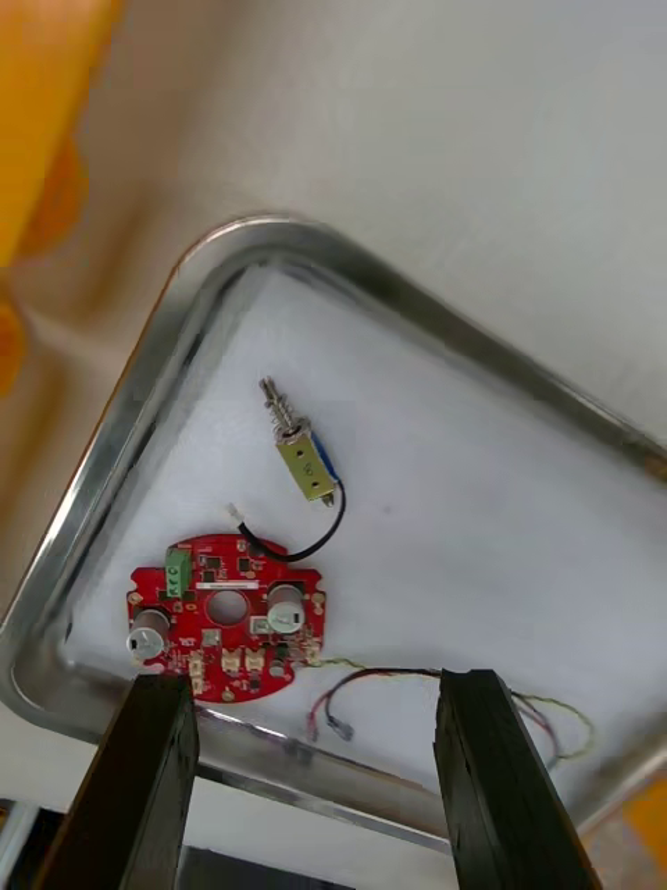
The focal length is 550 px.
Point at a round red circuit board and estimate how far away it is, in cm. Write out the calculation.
Position in the image: (224, 619)
Edge pixels: (128, 618), (324, 618)
Size in the image = 324 - 128 = 196 px
Actual size ≈ 9.0 cm
Distance from the camera = focal length * actual size / size in the image = 550 * 9.0 / 196 = 25.3 cm
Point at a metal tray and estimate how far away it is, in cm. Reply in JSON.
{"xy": [209, 280], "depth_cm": 17.5}
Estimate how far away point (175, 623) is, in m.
0.252
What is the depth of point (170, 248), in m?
0.196
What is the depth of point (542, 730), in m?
0.314
